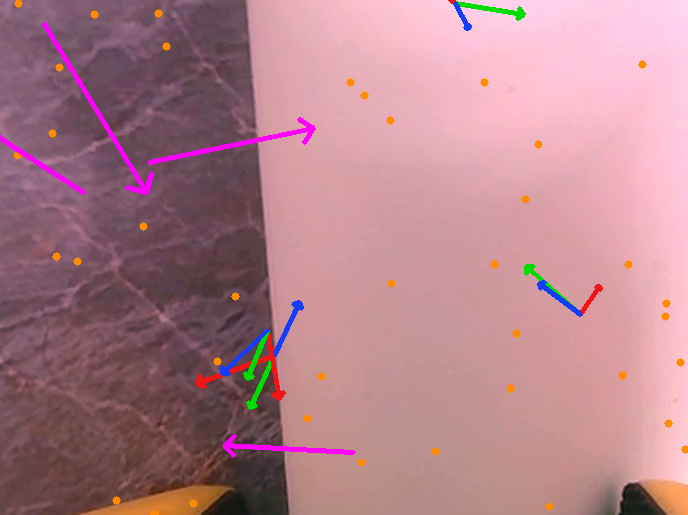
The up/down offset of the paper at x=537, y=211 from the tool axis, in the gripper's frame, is 37 millimeters up.
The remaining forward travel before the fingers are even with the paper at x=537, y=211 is 15 millimeters.
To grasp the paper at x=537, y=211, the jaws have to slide right.
